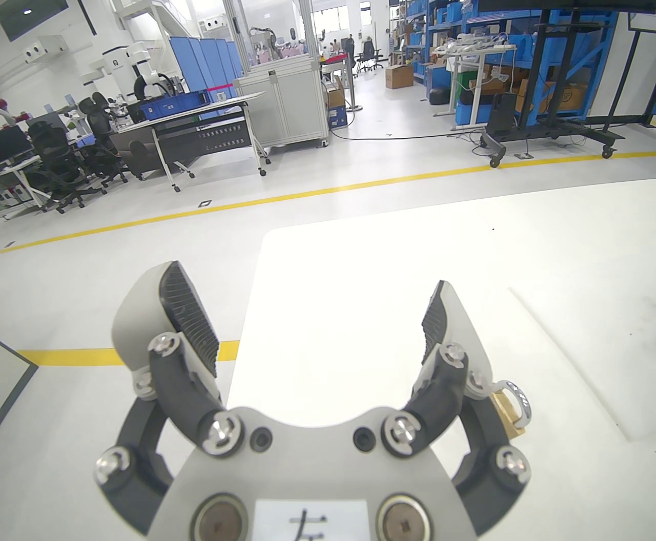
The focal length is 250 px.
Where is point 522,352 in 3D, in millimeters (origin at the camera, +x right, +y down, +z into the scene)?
(227, 92, 262)

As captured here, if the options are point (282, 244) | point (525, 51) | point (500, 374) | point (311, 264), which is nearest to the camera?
point (500, 374)

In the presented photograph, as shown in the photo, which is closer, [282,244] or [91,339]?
[282,244]

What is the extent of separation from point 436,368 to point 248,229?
6.518 feet

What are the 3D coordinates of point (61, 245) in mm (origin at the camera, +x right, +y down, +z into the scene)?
(-2596, -251, 2313)

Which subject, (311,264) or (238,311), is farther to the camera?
(238,311)

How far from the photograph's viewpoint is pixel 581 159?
1819 mm

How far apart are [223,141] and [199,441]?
3.374 meters

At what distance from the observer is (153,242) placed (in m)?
2.045

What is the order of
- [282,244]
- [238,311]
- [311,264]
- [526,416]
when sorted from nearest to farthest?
[526,416], [311,264], [282,244], [238,311]

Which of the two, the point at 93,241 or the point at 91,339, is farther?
the point at 93,241

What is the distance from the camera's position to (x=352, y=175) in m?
2.391

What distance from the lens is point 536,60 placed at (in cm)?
171.6

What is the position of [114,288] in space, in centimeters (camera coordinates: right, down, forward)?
(-145.2, 13.2, 167.7)

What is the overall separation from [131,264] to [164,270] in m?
2.252

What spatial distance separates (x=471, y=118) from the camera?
9.038 feet

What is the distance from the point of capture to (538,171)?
5.921ft

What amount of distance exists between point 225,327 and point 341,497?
135.5 centimetres

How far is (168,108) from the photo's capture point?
2529 millimetres

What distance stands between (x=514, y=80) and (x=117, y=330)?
3650 millimetres

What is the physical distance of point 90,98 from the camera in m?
3.048

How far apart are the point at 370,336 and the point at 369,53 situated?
772.7cm

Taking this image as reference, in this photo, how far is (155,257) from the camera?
1.877 meters
